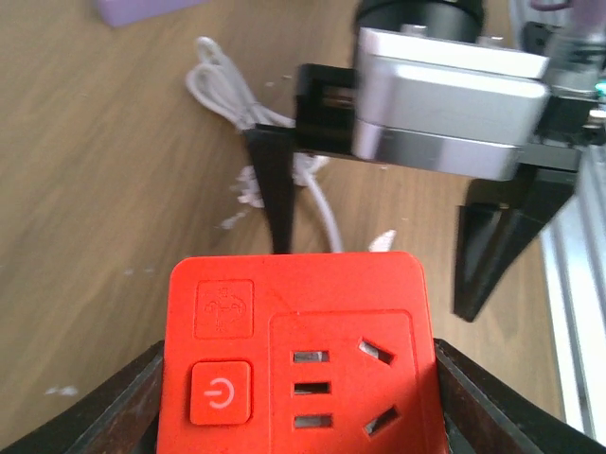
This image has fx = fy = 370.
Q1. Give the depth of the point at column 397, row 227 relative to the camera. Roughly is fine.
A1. 311 mm.

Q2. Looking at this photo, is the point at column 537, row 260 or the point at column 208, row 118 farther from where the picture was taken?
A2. The point at column 208, row 118.

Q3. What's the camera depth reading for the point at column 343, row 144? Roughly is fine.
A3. 164 mm.

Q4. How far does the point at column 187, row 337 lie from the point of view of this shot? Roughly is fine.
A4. 80 mm.

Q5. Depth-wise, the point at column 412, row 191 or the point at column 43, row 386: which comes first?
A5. The point at column 43, row 386.

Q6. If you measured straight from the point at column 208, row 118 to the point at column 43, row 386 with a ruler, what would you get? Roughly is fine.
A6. 252 mm.

